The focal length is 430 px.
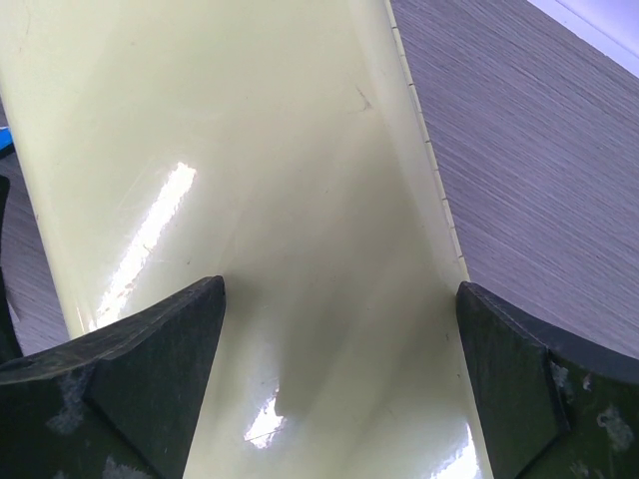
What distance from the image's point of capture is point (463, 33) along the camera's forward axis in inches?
14.34

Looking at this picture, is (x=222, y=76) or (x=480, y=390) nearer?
(x=480, y=390)

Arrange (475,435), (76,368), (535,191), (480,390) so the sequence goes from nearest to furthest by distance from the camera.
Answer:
1. (76,368)
2. (480,390)
3. (475,435)
4. (535,191)

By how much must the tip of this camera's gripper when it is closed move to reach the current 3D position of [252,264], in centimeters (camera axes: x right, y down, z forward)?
(-2.9, -0.9, 0.0)

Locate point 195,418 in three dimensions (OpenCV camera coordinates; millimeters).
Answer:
(-36, 53, 128)

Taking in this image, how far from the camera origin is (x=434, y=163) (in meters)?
0.152

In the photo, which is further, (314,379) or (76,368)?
(314,379)

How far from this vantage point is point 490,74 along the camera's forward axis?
36.4cm

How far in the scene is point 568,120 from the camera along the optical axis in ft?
1.205

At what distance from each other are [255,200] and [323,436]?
0.279ft

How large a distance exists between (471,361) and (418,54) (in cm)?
30.4

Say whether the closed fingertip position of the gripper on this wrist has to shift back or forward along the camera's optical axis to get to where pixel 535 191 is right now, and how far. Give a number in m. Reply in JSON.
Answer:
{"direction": "forward", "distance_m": 0.214}

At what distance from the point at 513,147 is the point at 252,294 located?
304 mm

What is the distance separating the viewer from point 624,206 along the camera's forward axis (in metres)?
0.367

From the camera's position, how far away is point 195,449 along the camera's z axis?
0.496ft

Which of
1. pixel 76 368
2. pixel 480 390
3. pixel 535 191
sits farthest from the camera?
pixel 535 191

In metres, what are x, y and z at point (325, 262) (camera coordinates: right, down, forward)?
(0.002, 0.008, 0.147)

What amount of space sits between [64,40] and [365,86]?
0.104 meters

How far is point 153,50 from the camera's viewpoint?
149mm

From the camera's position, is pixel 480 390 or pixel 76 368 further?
pixel 480 390

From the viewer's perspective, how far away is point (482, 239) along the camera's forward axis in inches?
14.20

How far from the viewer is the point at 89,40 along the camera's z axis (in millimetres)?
151

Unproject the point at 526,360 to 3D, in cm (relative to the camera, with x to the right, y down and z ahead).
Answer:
(4.5, 2.6, 9.0)

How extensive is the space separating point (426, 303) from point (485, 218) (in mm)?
243

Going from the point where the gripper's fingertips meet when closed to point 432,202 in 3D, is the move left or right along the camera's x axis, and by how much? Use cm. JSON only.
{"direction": "right", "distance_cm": 3.3}

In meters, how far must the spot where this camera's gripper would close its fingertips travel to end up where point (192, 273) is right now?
0.051
